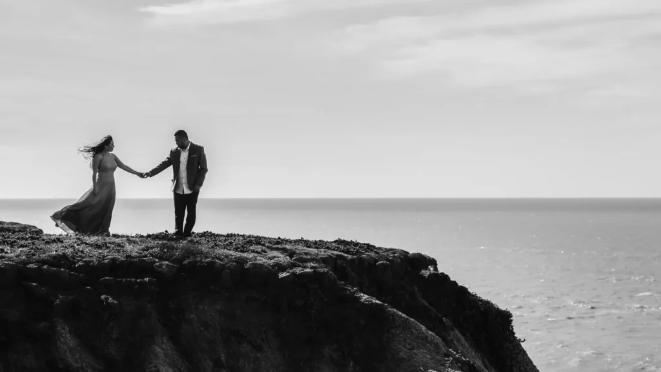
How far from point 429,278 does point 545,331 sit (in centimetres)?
2159

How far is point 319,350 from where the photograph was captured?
13.5 meters

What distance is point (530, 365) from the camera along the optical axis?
17.5 m

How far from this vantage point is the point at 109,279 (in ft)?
42.7

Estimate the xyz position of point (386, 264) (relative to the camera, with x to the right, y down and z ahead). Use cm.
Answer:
(118, 166, 1652)

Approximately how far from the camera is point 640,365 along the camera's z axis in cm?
3123

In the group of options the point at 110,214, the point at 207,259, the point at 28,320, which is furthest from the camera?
the point at 110,214

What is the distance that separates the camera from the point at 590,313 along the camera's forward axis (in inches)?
1650

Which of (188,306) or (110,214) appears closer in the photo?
(188,306)

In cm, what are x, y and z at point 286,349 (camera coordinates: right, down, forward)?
(-77, 284, 1355)

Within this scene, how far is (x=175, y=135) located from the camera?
18047mm

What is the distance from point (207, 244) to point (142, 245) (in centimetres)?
154

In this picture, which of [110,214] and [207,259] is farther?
[110,214]

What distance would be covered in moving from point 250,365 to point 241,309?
1080 mm

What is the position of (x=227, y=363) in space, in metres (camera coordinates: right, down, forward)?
(-1.71, 2.95, 12.95)

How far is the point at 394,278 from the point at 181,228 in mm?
5063

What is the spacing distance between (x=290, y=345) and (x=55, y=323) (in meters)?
3.93

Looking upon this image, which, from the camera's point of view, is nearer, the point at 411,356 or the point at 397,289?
the point at 411,356

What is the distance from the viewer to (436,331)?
50.0 feet

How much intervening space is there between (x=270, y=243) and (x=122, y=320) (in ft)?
16.3

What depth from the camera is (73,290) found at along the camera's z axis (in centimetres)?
1267

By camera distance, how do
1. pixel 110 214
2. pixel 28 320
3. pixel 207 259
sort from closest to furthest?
1. pixel 28 320
2. pixel 207 259
3. pixel 110 214

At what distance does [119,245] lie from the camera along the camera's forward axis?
14805mm
